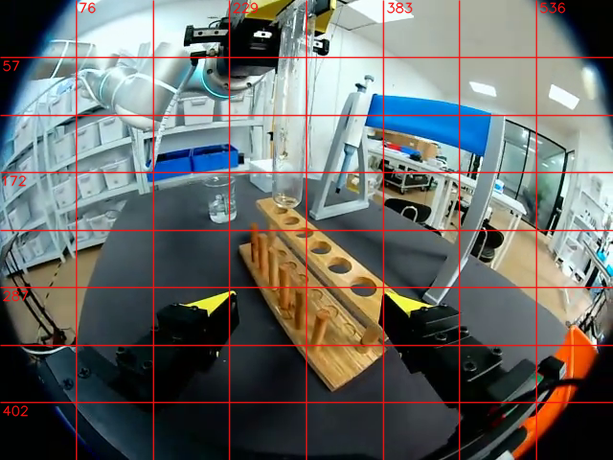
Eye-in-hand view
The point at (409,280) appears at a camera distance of 10.8 inches.
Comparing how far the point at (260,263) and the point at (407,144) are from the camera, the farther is the point at (407,144).
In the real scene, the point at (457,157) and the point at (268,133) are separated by 209.0 inches, point to point.
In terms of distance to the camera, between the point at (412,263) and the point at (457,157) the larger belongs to the point at (457,157).
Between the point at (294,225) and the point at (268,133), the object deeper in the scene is the point at (268,133).
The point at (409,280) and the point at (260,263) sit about 8.6 inches from each other.
